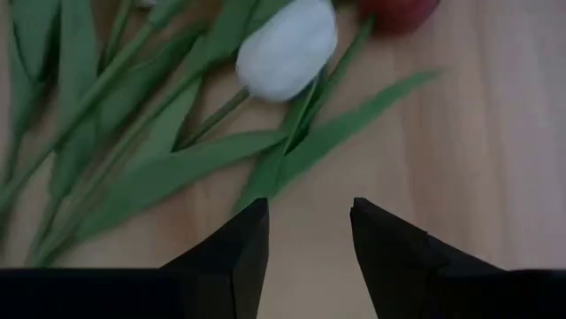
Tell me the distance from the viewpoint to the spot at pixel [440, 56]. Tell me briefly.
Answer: Looks like 158 millimetres.
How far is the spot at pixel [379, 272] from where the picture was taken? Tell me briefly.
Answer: Around 82 millimetres.
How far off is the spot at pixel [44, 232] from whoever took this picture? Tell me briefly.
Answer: Roughly 138 millimetres.
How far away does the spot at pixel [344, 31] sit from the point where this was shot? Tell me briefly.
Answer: The spot at pixel [344, 31] sits about 154 millimetres away.
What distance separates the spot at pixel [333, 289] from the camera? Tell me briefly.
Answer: Approximately 157 millimetres.
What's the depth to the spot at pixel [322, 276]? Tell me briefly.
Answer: Roughly 156 millimetres from the viewpoint.
